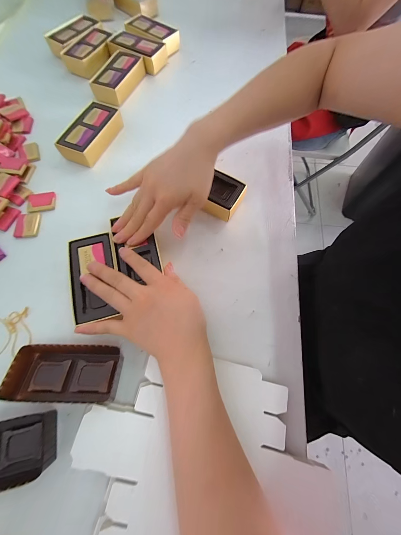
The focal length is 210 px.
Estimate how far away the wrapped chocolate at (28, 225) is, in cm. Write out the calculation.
Endpoints: (15, 226), (40, 226)
Actual span ≈ 3.8 cm
Span in the image = 40 − 15 = 25 px
Distance = focal length × actual span / span in the image = 210 × 3.8 / 25 = 31.9 cm
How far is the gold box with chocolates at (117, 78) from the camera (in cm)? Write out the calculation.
Endpoints: (138, 55), (98, 101)
Actual span ≈ 12.3 cm
Span in the image = √((138 − 98)² + (101 − 55)²) = 61 px
Distance = focal length × actual span / span in the image = 210 × 12.3 / 61 = 42.3 cm
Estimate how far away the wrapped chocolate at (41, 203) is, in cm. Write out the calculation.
Endpoints: (27, 204), (56, 201)
Actual span ≈ 4.6 cm
Span in the image = √((56 − 27)² + (204 − 201)²) = 29 px
Distance = focal length × actual span / span in the image = 210 × 4.6 / 29 = 33.3 cm
